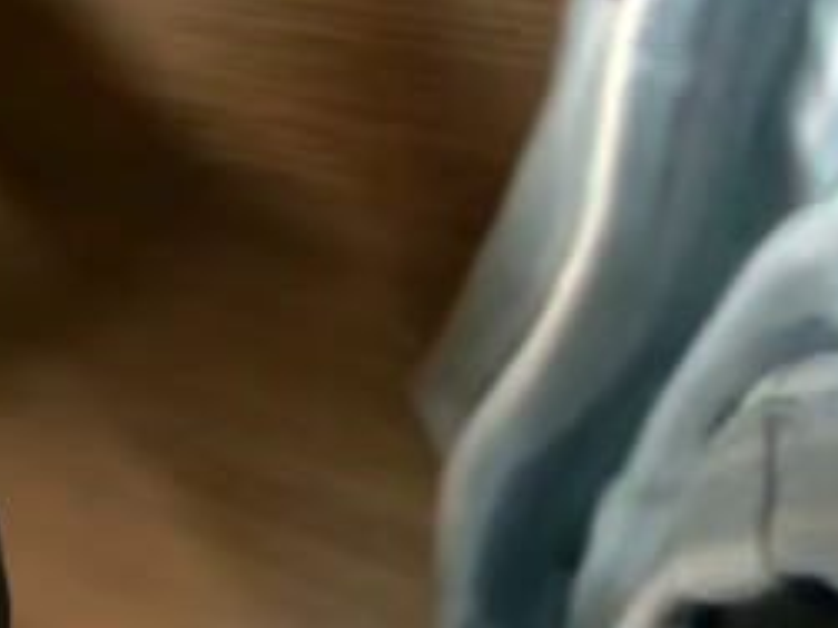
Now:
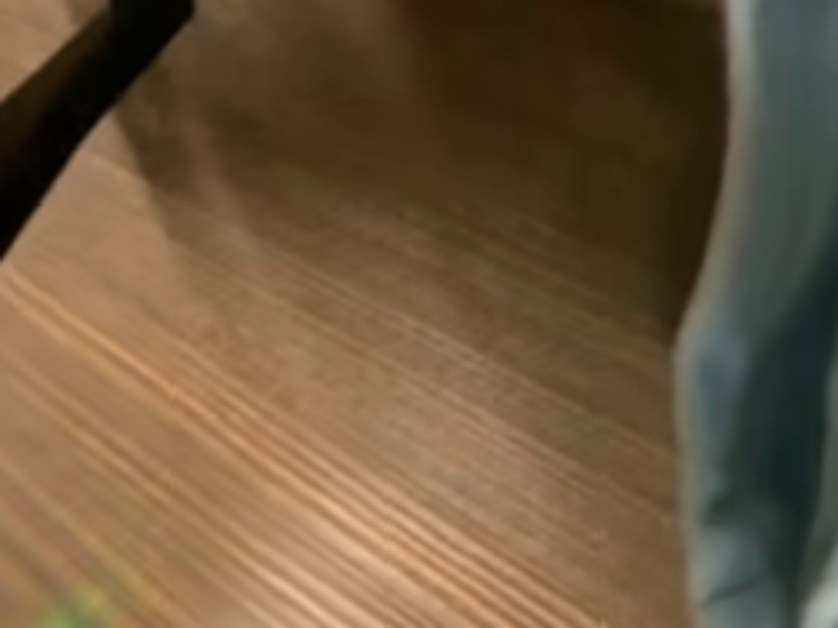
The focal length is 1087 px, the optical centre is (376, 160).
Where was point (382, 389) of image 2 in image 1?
[94, 523]
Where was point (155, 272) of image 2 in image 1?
out of view
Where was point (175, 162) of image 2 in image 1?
out of view
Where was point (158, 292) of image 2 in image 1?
out of view
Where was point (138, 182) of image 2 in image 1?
out of view
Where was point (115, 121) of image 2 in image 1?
out of view
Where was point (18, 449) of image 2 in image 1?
out of view
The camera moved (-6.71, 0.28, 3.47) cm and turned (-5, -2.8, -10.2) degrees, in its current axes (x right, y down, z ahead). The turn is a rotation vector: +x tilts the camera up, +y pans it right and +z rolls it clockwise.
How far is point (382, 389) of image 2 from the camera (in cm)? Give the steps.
Match in image 1: (94, 523)
Lens distortion: small
With the camera's turn undone = (94, 523) rotated by (5, 2.8, 10.2) degrees = (106, 368)
Shift in x = 106 - 382 = -276 px
Pixels from centre = 106 - 376 = -270 px
Depth = (focal length · move right - pixels from centre · move ahead) / shift = (1087 · (-6.71) - (-270) · 3.47) / (-276) = (-7293.77 - (-936.9)) / (-276) = -6356.87 / (-276) = 23.0 cm
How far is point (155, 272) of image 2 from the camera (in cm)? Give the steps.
Match in image 1: out of view, so can't triangulate
Depth by eye ≈ 26.5 cm
